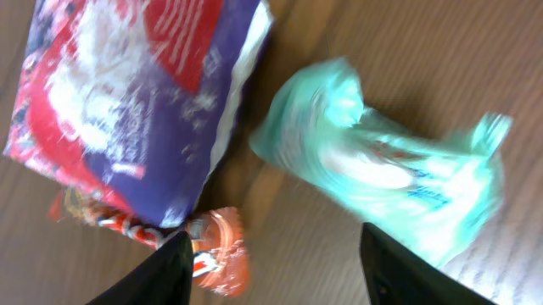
Input: Scanning this image right to left, as in Arabic, would you reach the teal packet at (417, 185) before or after the centre?
Output: before
Input: If you removed whichever of the teal packet at (417, 185) or the snack packet at (138, 67) is further right in the image, which would remain?
Output: the snack packet
Input: A graduated filter darkens the photo progressively toward its top edge. Which of the teal packet at (417, 185) or the snack packet at (138, 67) gets darkened more?
Output: the snack packet
Input: Where should a robot be, left or right of the snack packet at (138, 67), to pull it away from the side edge of the picture it's nearest?
Output: right
